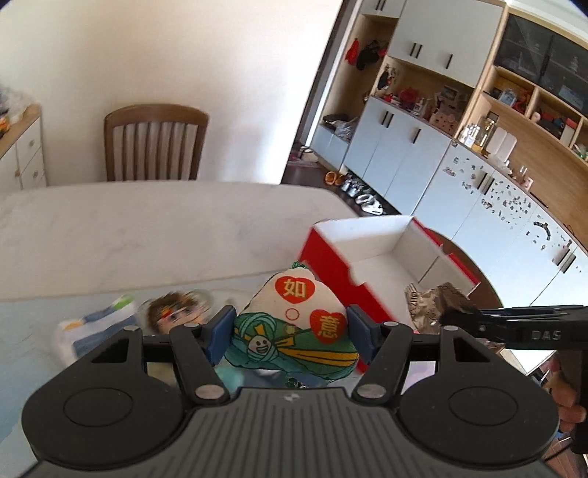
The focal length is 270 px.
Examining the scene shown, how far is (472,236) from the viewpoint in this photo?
1.68 metres

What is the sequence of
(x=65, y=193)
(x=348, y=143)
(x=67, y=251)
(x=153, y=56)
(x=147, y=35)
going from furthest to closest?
(x=348, y=143), (x=153, y=56), (x=147, y=35), (x=65, y=193), (x=67, y=251)

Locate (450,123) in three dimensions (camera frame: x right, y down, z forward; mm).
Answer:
(1309, -1005, 1836)

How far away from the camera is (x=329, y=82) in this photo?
8.785 ft

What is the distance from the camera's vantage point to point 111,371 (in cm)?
6.1

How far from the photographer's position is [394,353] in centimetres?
7.8

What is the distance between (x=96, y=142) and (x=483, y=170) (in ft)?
7.49

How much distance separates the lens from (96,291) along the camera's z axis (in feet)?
1.03

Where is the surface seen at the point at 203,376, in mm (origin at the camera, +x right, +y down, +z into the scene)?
(-24, 36, 66)

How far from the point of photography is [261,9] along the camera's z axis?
0.84 m

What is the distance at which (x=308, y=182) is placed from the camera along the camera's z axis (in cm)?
261.3

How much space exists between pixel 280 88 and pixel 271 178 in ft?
1.70

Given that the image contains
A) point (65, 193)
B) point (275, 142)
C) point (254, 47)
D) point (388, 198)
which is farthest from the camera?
point (388, 198)

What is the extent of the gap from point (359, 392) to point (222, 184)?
2.024ft

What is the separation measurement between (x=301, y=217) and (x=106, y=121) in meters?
0.84

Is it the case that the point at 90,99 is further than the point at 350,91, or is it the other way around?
the point at 350,91

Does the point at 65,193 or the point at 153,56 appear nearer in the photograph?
the point at 65,193

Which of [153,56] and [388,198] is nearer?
[153,56]

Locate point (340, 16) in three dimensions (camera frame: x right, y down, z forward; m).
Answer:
(0.549, -2.575, 2.264)

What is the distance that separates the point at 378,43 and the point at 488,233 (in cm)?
236.9

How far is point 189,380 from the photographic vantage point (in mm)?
63

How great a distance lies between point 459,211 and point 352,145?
1306 mm

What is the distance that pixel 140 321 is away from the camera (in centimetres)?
31.0
